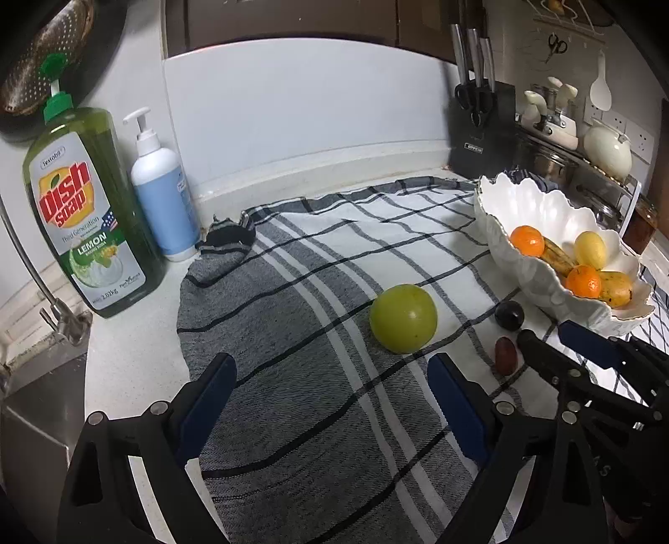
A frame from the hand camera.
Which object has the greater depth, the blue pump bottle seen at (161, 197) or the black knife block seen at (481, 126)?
the black knife block
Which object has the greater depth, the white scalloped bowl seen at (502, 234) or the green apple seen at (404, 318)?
the white scalloped bowl
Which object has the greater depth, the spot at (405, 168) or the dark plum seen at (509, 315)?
the spot at (405, 168)
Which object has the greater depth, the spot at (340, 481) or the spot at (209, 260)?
the spot at (209, 260)
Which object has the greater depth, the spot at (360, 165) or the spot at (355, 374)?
the spot at (360, 165)
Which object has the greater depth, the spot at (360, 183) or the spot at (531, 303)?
the spot at (360, 183)
